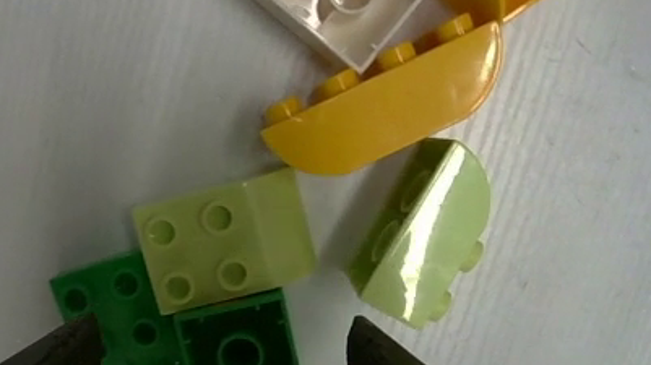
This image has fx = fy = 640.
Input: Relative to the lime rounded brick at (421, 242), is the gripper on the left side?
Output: yes
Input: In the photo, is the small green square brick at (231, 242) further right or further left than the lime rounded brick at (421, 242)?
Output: left
